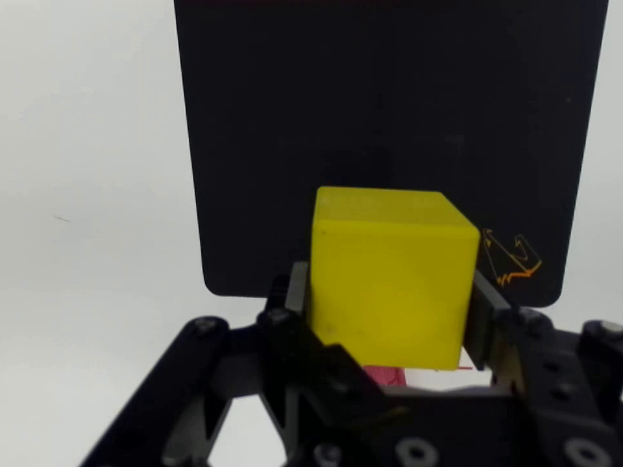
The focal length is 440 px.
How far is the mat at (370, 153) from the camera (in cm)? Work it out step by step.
Physical size ≈ 37.1 cm
Endpoints: (191, 153), (583, 153)
Size in the image = 583 − 191 = 392 px
Depth = focal length × physical size / size in the image = 440 × 37.1 / 392 = 41.6 cm
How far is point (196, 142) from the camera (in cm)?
45.5
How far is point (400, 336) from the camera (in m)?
0.15
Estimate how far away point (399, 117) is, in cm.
41.4
